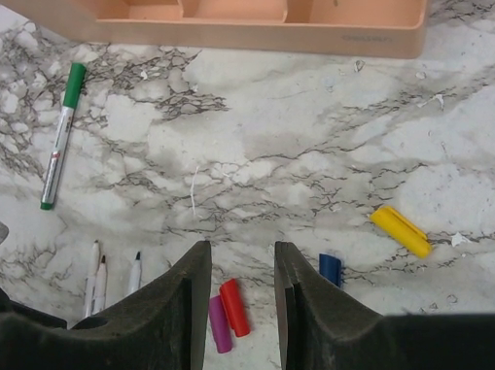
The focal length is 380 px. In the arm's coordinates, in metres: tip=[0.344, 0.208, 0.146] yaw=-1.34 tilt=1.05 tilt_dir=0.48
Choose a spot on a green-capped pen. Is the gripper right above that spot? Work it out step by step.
Green-capped pen: pixel (78, 69)
Spot straight below the gripper: (319, 247)
Error right in the image ~ -0.217 m
Error up in the image ~ 0.164 m
Image right, in the arm's axes = (cos(yaw), sin(yaw)) = (cos(-1.34), sin(-1.34)) = (0.229, -0.973)
Image up, in the arm's axes = (-sin(yaw), cos(yaw)) = (0.973, 0.229)
Move = error right * image right + error up * image up = -0.217 * (0.229, -0.973) + 0.164 * (0.973, 0.229) = (0.110, 0.249) m
New position = tip + move = (0.344, 0.208) + (0.110, 0.249) = (0.454, 0.457) m
Length of the move = sqrt(0.110**2 + 0.249**2) = 0.272 m
Lined up (within 0.02 m)? 0.272 >= 0.02, so no
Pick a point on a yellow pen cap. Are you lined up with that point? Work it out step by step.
Yellow pen cap: pixel (387, 217)
Spot straight below the gripper: (319, 247)
Error right in the image ~ 0.047 m
Error up in the image ~ 0.018 m
Image right, in the arm's axes = (cos(yaw), sin(yaw)) = (cos(-1.34), sin(-1.34)) = (0.229, -0.973)
Image up, in the arm's axes = (-sin(yaw), cos(yaw)) = (0.973, 0.229)
Move = error right * image right + error up * image up = 0.047 * (0.229, -0.973) + 0.018 * (0.973, 0.229) = (0.028, -0.042) m
New position = tip + move = (0.344, 0.208) + (0.028, -0.042) = (0.372, 0.166) m
Length of the move = sqrt(0.028**2 + (-0.042)**2) = 0.050 m
Lined up (within 0.02 m)? 0.050 >= 0.02, so no
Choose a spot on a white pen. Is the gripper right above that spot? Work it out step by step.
White pen: pixel (136, 270)
Spot straight below the gripper: (319, 247)
Error right in the image ~ -0.157 m
Error up in the image ~ -0.020 m
Image right, in the arm's axes = (cos(yaw), sin(yaw)) = (cos(-1.34), sin(-1.34)) = (0.229, -0.973)
Image up, in the arm's axes = (-sin(yaw), cos(yaw)) = (0.973, 0.229)
Move = error right * image right + error up * image up = -0.157 * (0.229, -0.973) + (-0.020) * (0.973, 0.229) = (-0.055, 0.148) m
New position = tip + move = (0.344, 0.208) + (-0.055, 0.148) = (0.289, 0.356) m
Length of the move = sqrt((-0.055)**2 + 0.148**2) = 0.158 m
Lined up (within 0.02 m)? 0.158 >= 0.02, so no
